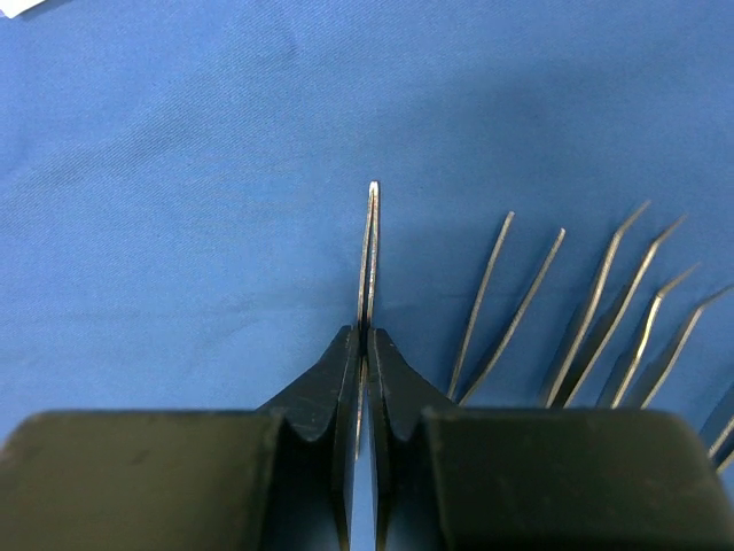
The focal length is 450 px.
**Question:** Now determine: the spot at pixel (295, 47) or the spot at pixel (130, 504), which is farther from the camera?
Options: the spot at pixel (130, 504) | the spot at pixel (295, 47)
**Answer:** the spot at pixel (295, 47)

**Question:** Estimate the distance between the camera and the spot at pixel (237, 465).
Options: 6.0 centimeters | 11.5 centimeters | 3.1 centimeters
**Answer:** 3.1 centimeters

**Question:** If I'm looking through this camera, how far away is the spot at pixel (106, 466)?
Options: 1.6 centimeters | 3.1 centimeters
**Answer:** 3.1 centimeters

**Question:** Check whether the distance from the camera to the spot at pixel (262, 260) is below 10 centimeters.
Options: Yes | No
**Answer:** No

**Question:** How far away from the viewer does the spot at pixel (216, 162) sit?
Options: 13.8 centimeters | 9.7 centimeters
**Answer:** 13.8 centimeters

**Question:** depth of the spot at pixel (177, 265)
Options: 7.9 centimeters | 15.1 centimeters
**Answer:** 15.1 centimeters

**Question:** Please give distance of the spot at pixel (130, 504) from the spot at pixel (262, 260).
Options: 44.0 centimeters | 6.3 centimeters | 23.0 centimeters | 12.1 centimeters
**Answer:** 12.1 centimeters

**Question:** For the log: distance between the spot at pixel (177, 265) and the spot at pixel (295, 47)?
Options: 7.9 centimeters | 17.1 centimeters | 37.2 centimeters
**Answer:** 7.9 centimeters

